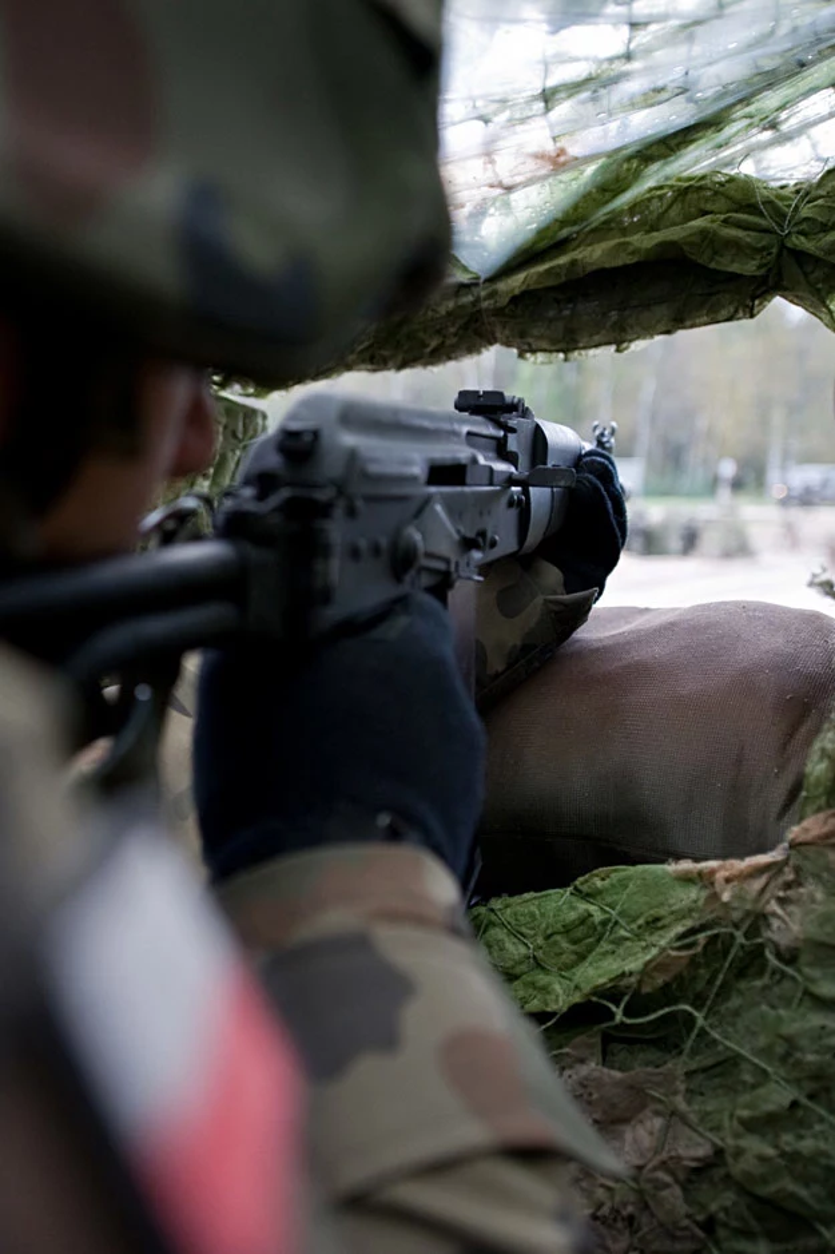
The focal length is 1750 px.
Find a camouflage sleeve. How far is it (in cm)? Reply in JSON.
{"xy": [521, 623], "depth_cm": 110.5}
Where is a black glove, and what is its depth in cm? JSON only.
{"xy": [341, 746], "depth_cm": 69.0}
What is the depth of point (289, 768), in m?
0.683
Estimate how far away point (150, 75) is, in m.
0.576
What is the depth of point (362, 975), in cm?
61.6
